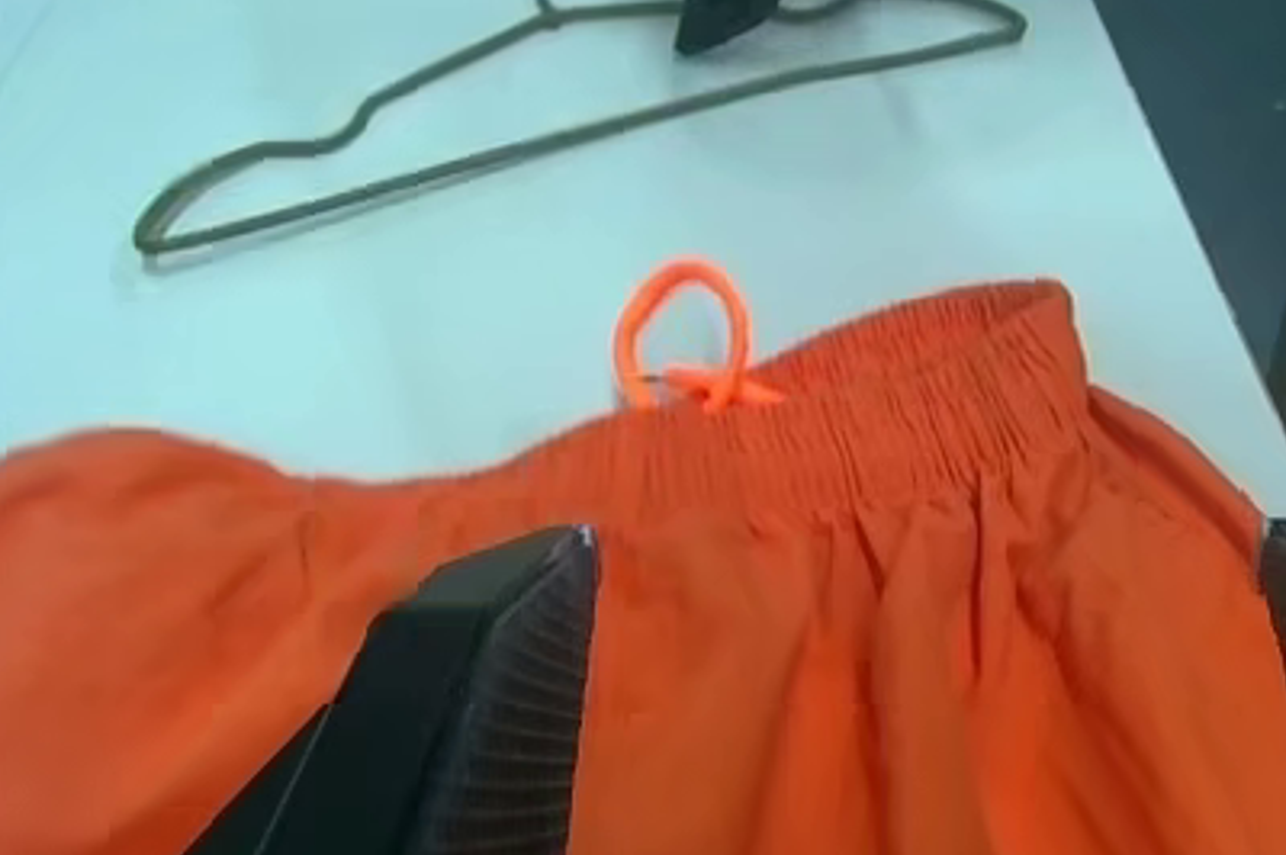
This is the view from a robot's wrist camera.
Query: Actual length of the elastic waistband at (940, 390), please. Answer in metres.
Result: approximately 0.106 m
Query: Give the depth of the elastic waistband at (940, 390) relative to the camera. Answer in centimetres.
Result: approximately 24.1 cm
